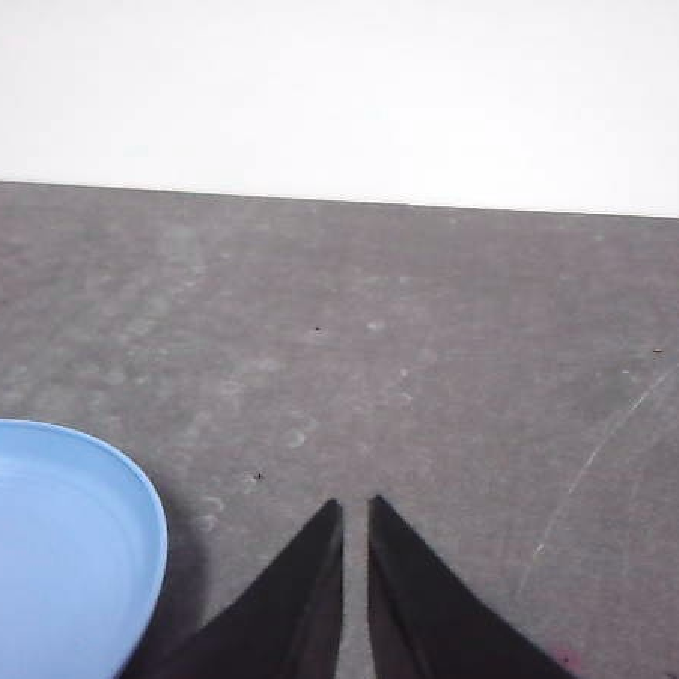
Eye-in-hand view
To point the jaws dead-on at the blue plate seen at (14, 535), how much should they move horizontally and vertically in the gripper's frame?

145 millimetres left and 104 millimetres down

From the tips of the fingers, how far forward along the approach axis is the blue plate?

141 millimetres

